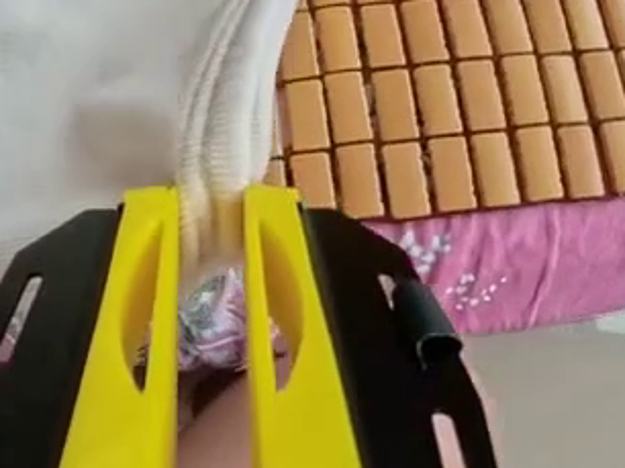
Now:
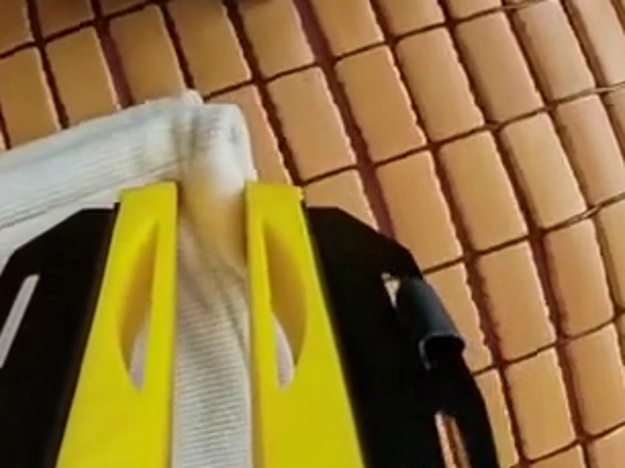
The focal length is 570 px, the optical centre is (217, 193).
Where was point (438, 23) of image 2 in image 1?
out of view
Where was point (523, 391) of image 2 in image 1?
[574, 5]
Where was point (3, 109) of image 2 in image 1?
out of view
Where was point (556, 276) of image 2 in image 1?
out of view
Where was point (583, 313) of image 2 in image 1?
out of view
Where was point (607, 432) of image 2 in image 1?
out of view
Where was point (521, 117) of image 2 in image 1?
out of view
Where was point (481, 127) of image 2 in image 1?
out of view
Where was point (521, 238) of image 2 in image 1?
out of view
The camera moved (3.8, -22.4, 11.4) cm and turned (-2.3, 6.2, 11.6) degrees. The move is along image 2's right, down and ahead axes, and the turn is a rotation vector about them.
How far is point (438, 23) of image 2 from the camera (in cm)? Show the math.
Same point in image 1: out of view, so can't triangulate
Estimated depth ≈ 19.2 cm
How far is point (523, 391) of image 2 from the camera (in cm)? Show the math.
Same point in image 1: (574, 5)
Lens distortion: too large to triangulate
Estimated depth ≈ 17.9 cm
